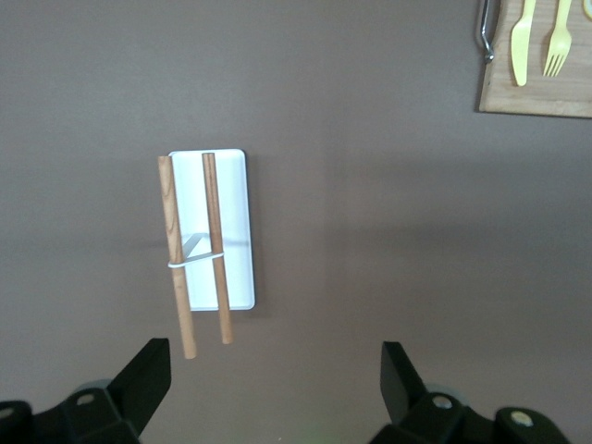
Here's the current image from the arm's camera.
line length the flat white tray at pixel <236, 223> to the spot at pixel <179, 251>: 4.9 in.
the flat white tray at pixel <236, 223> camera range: 20.2 in.
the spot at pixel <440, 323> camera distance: 22.2 in.
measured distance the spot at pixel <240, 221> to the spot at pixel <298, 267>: 4.3 in.
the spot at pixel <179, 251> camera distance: 15.8 in.
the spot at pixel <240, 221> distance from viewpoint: 20.1 in.
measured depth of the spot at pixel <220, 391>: 23.3 in.
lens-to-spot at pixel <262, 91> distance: 18.7 in.
